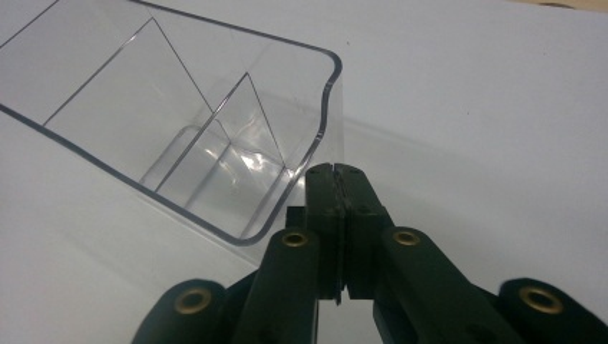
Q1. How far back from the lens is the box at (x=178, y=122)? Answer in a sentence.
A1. From the lens, the box at (x=178, y=122) is about 22.6 cm away.

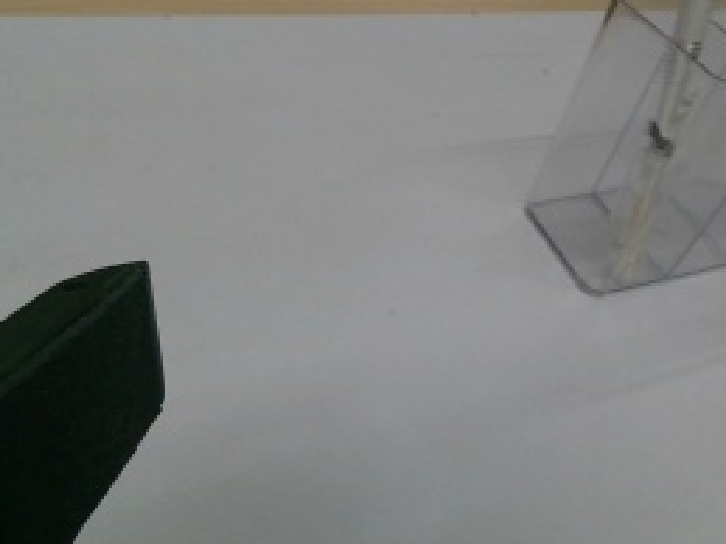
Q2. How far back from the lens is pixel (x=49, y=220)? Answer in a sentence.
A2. From the lens, pixel (x=49, y=220) is about 24.2 cm away.

